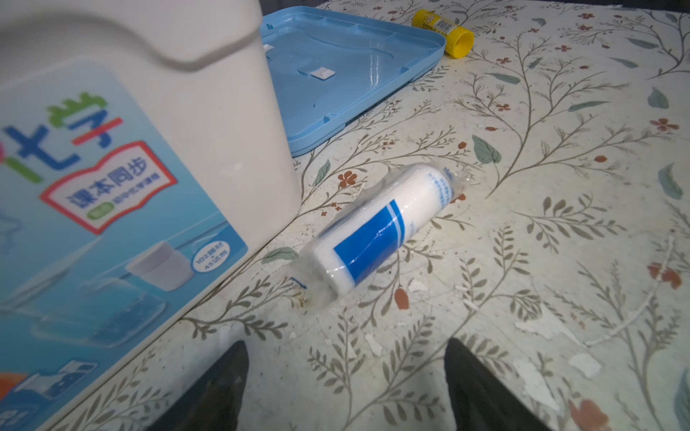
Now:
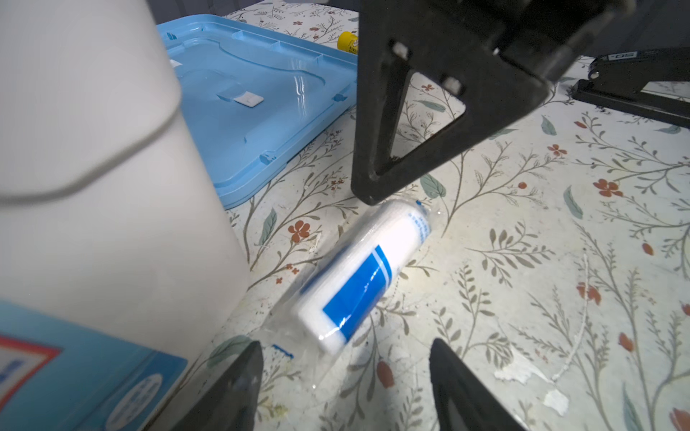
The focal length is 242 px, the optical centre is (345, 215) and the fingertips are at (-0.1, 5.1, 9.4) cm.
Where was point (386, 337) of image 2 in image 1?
[408, 271]
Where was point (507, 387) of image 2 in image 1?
[527, 337]
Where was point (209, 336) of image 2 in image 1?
[264, 238]
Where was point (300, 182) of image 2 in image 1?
[355, 141]
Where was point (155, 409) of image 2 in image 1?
[223, 276]
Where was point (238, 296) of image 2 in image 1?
[289, 218]
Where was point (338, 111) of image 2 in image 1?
[400, 82]
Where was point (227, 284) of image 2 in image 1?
[281, 201]
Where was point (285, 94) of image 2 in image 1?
[353, 69]
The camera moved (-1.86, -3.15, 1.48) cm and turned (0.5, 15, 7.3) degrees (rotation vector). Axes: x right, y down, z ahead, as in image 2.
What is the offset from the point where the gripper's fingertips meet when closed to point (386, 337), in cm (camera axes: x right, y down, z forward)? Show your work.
Match in image 1: (408, 271)
Lens distortion: small
Without the rotation = (408, 271) rotated by (-0.5, -15, -7.3) degrees = (350, 267)
Shift in y = 267 - 337 = -70 px
Pixels from centre = 267 - 215 = 52 px
Depth = (focal length * move down - pixels from centre * move ahead) / shift = (242 * (-3.15) - 52 * 1.48) / (-70) = (-762.3 - 76.96) / (-70) = -839.26 / (-70) = 12.0 cm
Right of the camera: about 2.0 cm
Down from the camera: about 5.7 cm
Offset = (right, down, depth) - fingertips = (2.0, 5.7, 12.0) - (-0.1, 5.1, 9.4) = (2.1, 0.6, 2.6) cm
Would the fingertips close on that exact spot? no
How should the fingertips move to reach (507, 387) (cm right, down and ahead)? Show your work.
Match in image 1: (527, 337)
Lens distortion: small
Without the rotation = (527, 337) rotated by (-0.5, -15, -7.3) degrees = (454, 305)
Shift in y = 305 - 387 = -82 px
Pixels from centre = 305 - 215 = 90 px
Depth = (focal length * move down - pixels from centre * move ahead) / shift = (242 * (-3.15) - 90 * 1.48) / (-82) = (-762.3 - 133.2) / (-82) = -895.5 / (-82) = 10.9 cm
Right of the camera: about 7.3 cm
Down from the camera: about 7.2 cm
Offset = (right, down, depth) - fingertips = (7.3, 7.2, 10.9) - (-0.1, 5.1, 9.4) = (7.4, 2.1, 1.5) cm
Would the fingertips close on that exact spot? no
